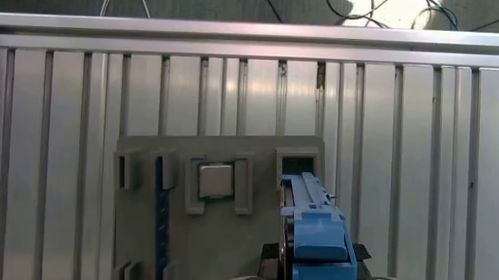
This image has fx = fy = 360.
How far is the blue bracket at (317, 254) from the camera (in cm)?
12.2
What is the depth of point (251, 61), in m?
0.368
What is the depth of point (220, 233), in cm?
35.4
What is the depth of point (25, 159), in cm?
36.4
